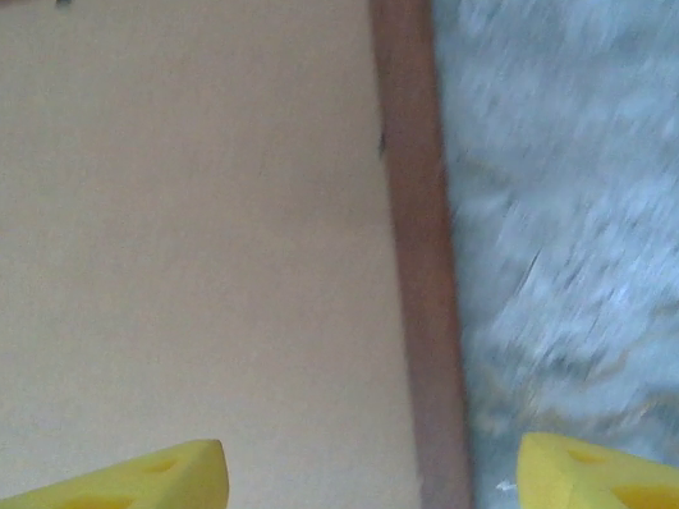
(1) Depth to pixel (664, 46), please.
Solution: 124 millimeters.
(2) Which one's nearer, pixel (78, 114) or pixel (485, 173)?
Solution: Pixel (485, 173).
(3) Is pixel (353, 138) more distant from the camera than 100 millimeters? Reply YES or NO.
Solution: YES.
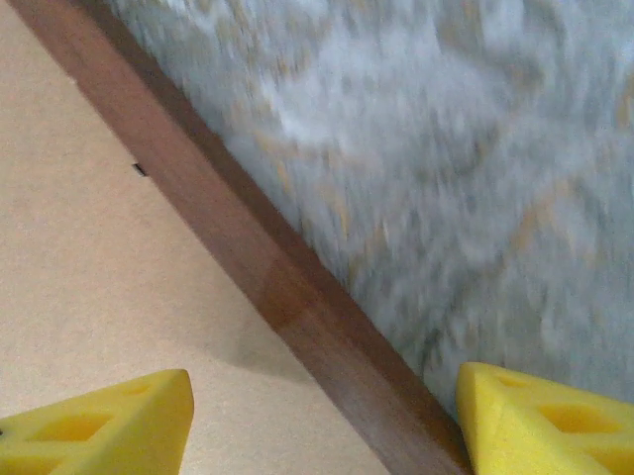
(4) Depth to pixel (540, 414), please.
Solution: 67 millimeters.
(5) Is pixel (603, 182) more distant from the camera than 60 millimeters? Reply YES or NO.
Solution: YES.
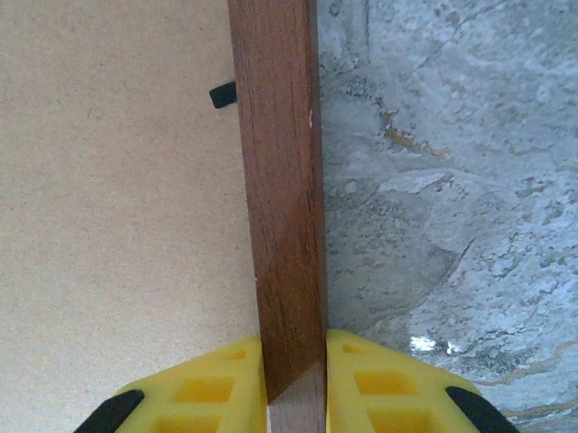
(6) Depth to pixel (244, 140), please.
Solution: 74 millimeters.
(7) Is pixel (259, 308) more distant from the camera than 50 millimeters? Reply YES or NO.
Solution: YES.
